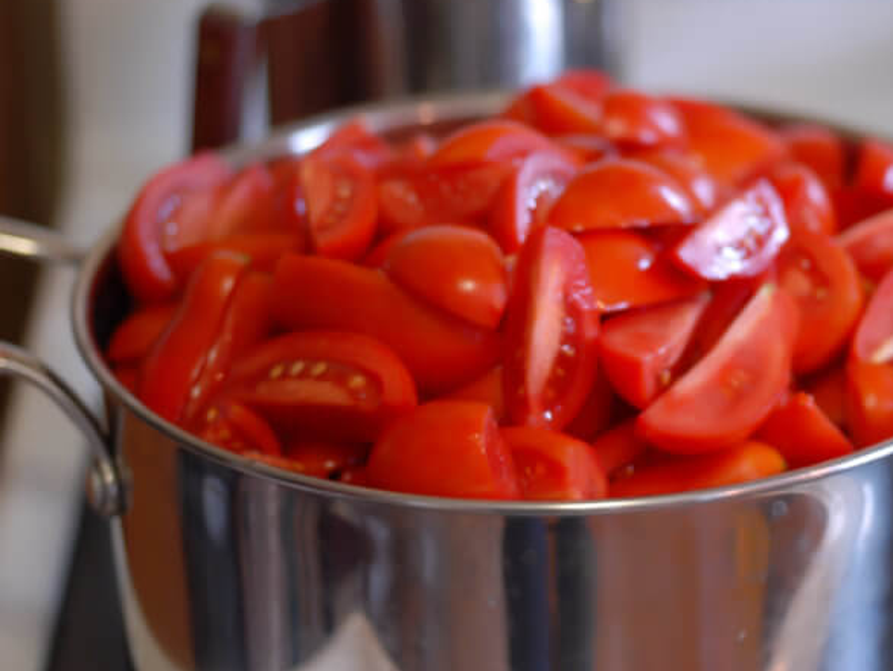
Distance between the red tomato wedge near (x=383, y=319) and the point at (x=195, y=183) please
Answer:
about 11 cm
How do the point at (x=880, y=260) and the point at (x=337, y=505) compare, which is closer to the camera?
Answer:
the point at (x=337, y=505)
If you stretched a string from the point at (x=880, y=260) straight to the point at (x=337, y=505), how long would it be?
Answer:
about 18 cm
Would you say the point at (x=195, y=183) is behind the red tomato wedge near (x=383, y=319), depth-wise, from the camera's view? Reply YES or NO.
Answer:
YES
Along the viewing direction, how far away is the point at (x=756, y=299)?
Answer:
about 54 cm
